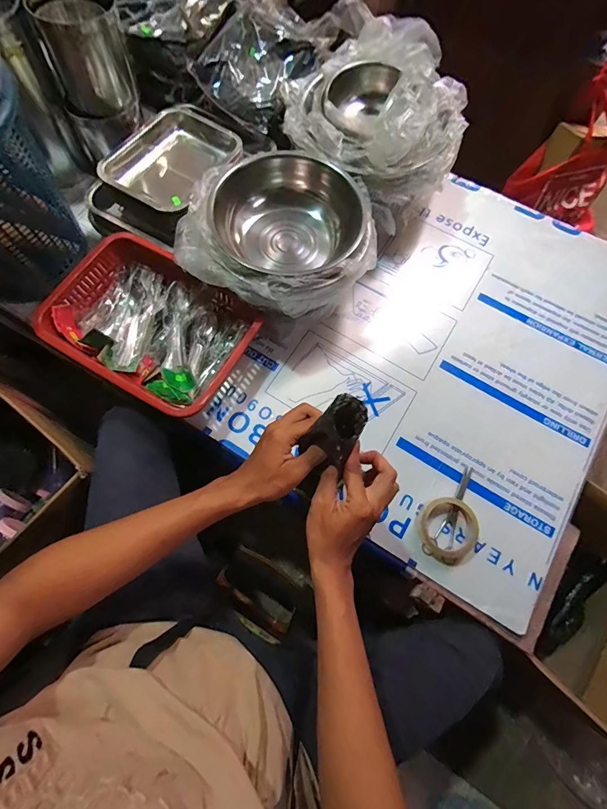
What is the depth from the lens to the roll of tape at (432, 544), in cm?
61.6
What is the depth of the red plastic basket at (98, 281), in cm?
67.1
